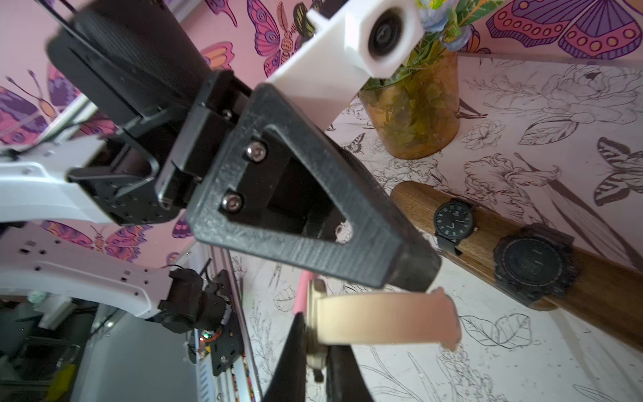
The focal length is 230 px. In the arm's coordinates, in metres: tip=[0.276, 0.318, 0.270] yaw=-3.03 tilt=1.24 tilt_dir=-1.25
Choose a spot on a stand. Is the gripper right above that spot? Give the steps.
Stand: at (486, 240)
Going straight down, the gripper lands at: (432, 379)
Gap right in the image ≈ 0.099 m
Gap up in the image ≈ 0.099 m
Image right, in the arm's axes = (cos(yaw), sin(yaw)) = (cos(-3.03), sin(-3.03)) = (-0.994, -0.111)
Image up, in the arm's axes = (-sin(yaw), cos(yaw)) = (0.111, -0.994)
Move = gap right × image right + gap up × image up = 0.099 × (-0.994, -0.111) + 0.099 × (0.111, -0.994) = (-0.087, -0.109) m
Goal = tip + move = (0.276, 0.318) + (-0.087, -0.109) = (0.189, 0.209) m
Distance to move = √((-0.087)² + (-0.109)²) = 0.139 m
Lined up (within 0.02 m)? 0.139 ≥ 0.02, so no
